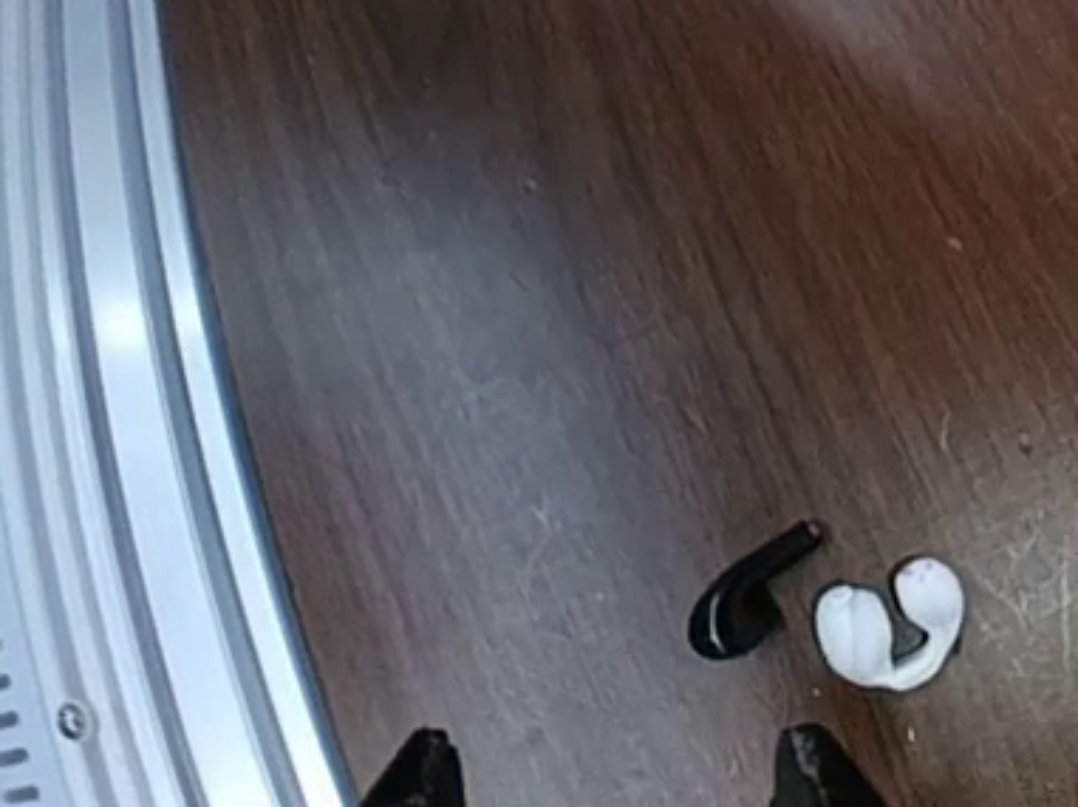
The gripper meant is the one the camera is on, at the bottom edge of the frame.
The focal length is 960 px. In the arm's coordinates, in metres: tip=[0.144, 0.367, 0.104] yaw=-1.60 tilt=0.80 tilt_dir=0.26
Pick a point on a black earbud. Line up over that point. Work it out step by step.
Black earbud: pixel (754, 593)
Spot straight below the gripper: (747, 690)
Gap right in the image ≈ 0.001 m
Gap up in the image ≈ 0.019 m
Image right, in the arm's axes = (cos(yaw), sin(yaw)) = (cos(-1.60), sin(-1.60)) = (-0.029, -1.000)
Image up, in the arm's axes = (-sin(yaw), cos(yaw)) = (1.000, -0.029)
Move = gap right × image right + gap up × image up = 0.001 × (-0.029, -1.000) + 0.019 × (1.000, -0.029) = (0.019, -0.002) m
Target = tip + move = (0.144, 0.367) + (0.019, -0.002) = (0.163, 0.365) m
Distance to move = √(0.019² + (-0.002)²) = 0.019 m
Already lined up (within 0.02 m)? 0.019 < 0.02, so yes
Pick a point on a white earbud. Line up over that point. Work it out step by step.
White earbud: pixel (850, 635)
Spot straight below the gripper: (747, 690)
Gap right in the image ≈ 0.021 m
Gap up in the image ≈ 0.010 m
Image right, in the arm's axes = (cos(yaw), sin(yaw)) = (cos(-1.60), sin(-1.60)) = (-0.029, -1.000)
Image up, in the arm's axes = (-sin(yaw), cos(yaw)) = (1.000, -0.029)
Move = gap right × image right + gap up × image up = 0.021 × (-0.029, -1.000) + 0.010 × (1.000, -0.029) = (0.009, -0.021) m
Target = tip + move = (0.144, 0.367) + (0.009, -0.021) = (0.153, 0.346) m
Distance to move = √(0.009² + (-0.021)²) = 0.023 m
Already lined up (within 0.02 m)? 0.023 ≥ 0.02, so no
